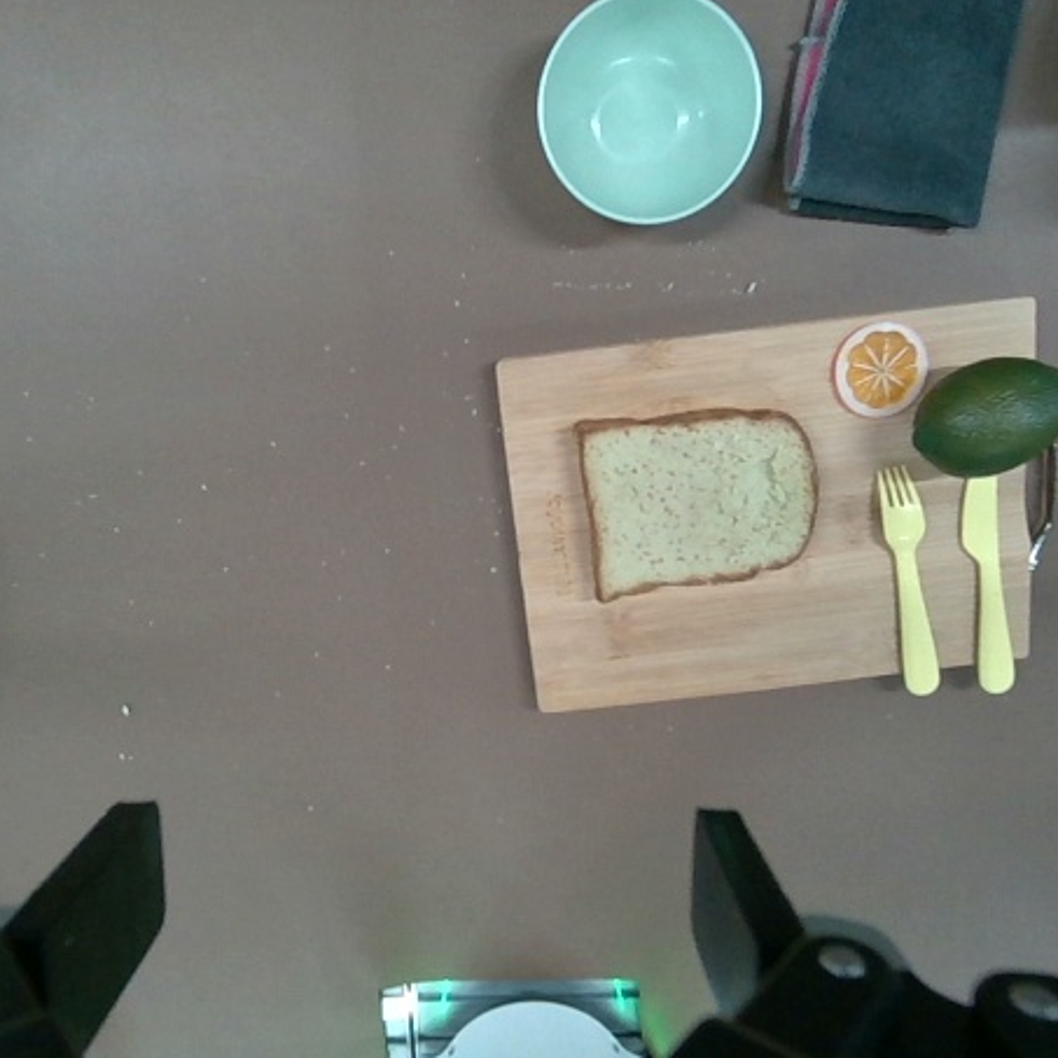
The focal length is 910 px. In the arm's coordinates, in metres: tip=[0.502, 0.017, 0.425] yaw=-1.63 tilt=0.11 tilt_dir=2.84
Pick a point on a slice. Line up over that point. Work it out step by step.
Slice: at (701, 496)
Going straight down, the gripper lands at: (489, 449)
Offset right in the picture ≈ 0.131 m
Offset up in the picture ≈ -0.025 m
Picture right, in the arm's axes = (cos(yaw), sin(yaw)) = (cos(-1.63), sin(-1.63)) = (-0.059, -0.998)
Picture up, in the arm's axes = (-sin(yaw), cos(yaw)) = (0.998, -0.059)
Move = offset right × picture right + offset up × picture up = 0.131 × (-0.059, -0.998) + (-0.025) × (0.998, -0.059) = (-0.033, -0.129) m
New position = tip + move = (0.502, 0.017) + (-0.033, -0.129) = (0.469, -0.112) m
Length of the move = √((-0.033)² + (-0.129)²) = 0.133 m
Already lined up (within 0.02 m)? 0.133 ≥ 0.02, so no
